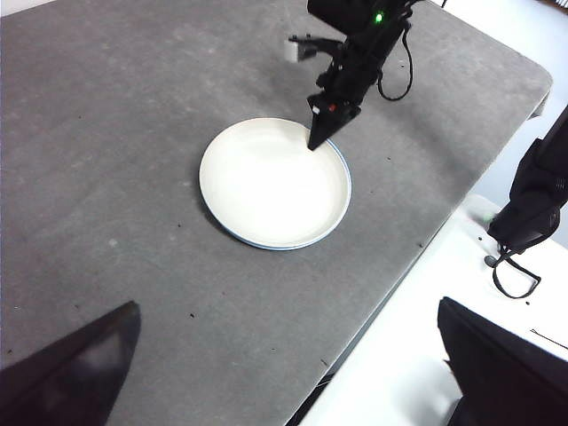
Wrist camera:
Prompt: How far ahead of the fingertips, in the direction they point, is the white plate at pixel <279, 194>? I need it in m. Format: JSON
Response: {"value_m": 0.436}

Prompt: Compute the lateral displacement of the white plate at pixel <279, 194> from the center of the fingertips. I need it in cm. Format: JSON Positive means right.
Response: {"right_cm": -1.8}

